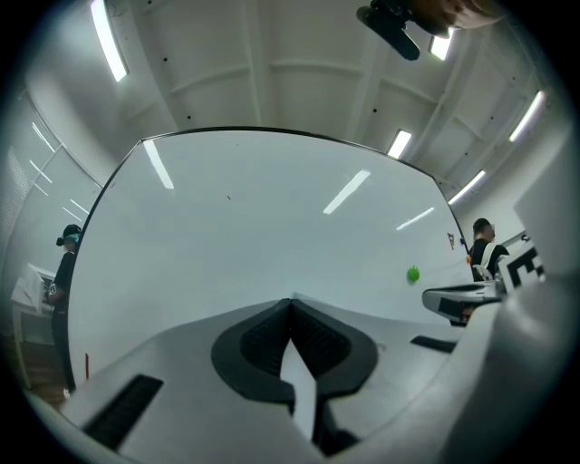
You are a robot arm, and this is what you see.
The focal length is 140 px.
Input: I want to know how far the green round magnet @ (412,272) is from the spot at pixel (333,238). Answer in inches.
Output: 7.2 inches
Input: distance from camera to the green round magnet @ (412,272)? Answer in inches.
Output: 8.2 inches
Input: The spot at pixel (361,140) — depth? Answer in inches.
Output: 86.3 inches
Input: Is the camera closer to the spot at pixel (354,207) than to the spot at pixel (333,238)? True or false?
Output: False
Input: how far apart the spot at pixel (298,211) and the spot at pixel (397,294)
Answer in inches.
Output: 8.9 inches
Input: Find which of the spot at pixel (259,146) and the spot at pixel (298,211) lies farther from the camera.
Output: The spot at pixel (259,146)
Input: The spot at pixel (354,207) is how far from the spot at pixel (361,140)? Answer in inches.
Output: 113.1 inches
